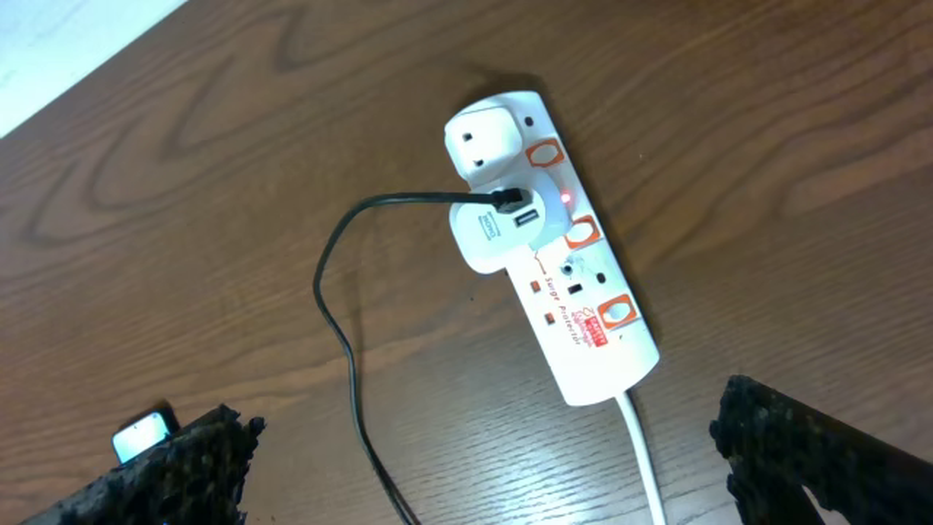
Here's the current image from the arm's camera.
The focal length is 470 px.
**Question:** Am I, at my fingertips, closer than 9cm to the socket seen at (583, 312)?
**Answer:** nope

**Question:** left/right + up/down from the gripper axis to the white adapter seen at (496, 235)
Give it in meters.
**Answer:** 0.019m right / 0.030m down

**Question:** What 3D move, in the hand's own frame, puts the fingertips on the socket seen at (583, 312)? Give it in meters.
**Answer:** 0.075m right / 0.082m down / 0.185m forward

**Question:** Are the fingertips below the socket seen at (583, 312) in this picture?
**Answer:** yep

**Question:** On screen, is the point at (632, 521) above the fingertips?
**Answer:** nope

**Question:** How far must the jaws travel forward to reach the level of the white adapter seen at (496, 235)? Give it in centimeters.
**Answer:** 18.5cm

